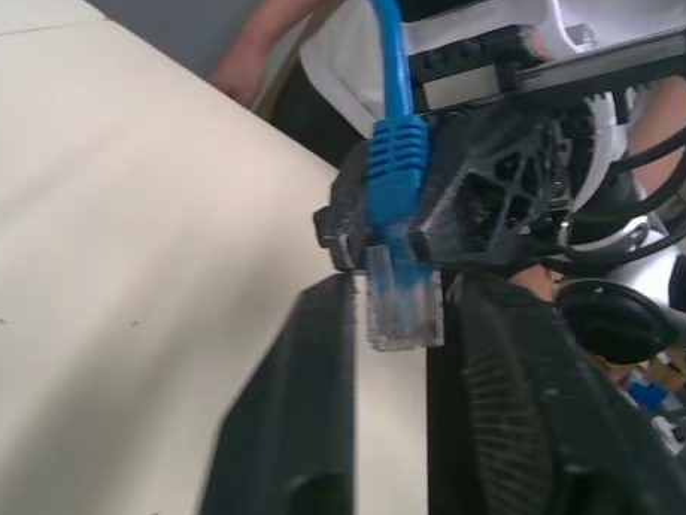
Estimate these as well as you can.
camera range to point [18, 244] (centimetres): 29.8
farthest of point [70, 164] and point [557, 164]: point [70, 164]
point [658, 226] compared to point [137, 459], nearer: point [137, 459]
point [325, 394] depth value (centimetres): 6.8
